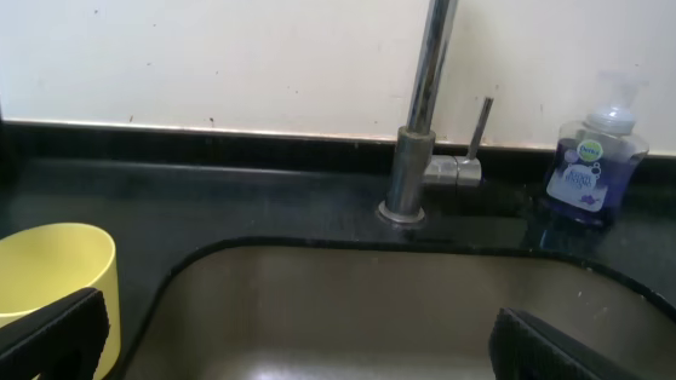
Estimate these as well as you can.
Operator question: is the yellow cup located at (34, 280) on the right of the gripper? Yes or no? no
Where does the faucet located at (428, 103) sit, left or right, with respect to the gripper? right
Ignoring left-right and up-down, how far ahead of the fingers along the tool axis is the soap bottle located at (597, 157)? 28.0 centimetres
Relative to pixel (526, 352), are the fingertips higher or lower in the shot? higher
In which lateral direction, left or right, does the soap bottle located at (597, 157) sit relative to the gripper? right
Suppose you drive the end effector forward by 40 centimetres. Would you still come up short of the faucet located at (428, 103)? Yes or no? no
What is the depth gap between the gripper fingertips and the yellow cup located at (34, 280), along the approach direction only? 8.6 centimetres
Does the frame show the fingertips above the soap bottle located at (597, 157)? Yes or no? no
